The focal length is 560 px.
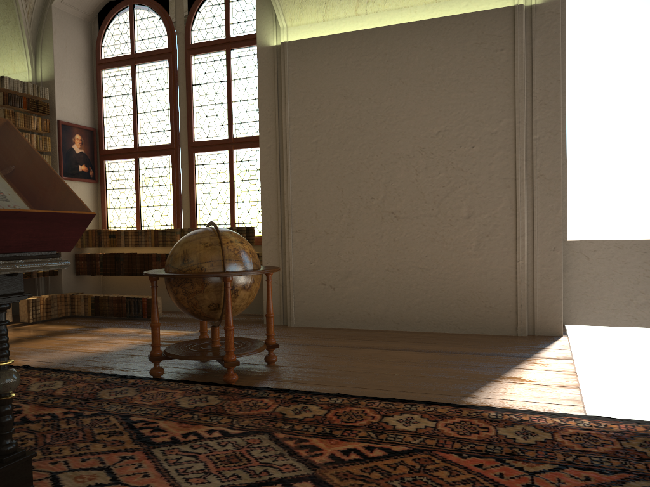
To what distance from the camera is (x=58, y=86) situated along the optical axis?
31.4 feet

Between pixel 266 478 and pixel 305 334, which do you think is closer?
pixel 266 478

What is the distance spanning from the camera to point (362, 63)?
745cm

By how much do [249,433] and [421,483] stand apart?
4.06ft

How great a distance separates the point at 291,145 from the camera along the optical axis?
310 inches

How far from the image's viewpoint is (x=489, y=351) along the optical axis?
602 centimetres

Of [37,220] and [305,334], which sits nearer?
[37,220]

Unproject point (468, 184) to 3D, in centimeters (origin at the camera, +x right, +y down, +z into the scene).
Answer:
(179, -88, 702)

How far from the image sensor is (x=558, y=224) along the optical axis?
6747 millimetres

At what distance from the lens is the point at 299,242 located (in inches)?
310

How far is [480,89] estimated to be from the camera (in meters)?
6.92

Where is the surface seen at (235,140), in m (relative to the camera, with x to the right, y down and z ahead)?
(-1.47, -1.88, 9.23)

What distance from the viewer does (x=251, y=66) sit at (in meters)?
9.13

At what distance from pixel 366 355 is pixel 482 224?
2.32m

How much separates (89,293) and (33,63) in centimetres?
403

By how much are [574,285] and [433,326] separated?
2033 mm

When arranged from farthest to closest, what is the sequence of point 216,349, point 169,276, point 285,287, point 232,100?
1. point 232,100
2. point 285,287
3. point 216,349
4. point 169,276

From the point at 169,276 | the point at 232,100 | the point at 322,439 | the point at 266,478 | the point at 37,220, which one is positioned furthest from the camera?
the point at 232,100

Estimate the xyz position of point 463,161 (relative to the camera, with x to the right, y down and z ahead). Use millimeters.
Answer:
(1732, -1167, 7028)

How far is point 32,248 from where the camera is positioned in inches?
108

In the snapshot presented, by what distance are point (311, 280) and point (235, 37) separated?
4295 millimetres

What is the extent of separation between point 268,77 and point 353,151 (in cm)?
173

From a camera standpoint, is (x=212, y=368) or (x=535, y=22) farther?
(x=535, y=22)
